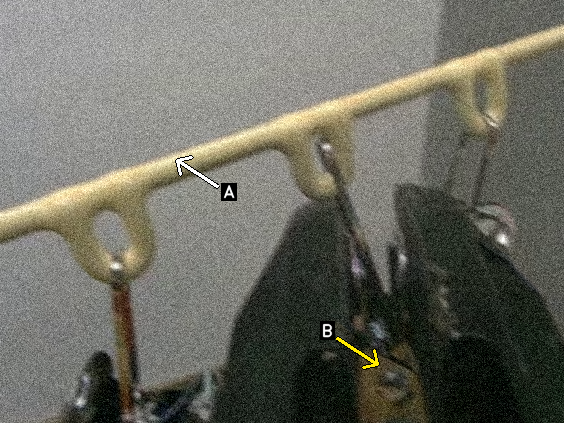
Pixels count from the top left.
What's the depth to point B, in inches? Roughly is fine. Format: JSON {"answer_in": 3}
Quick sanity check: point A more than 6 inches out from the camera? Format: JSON {"answer": false}
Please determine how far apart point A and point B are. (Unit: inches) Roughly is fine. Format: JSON {"answer_in": 2}
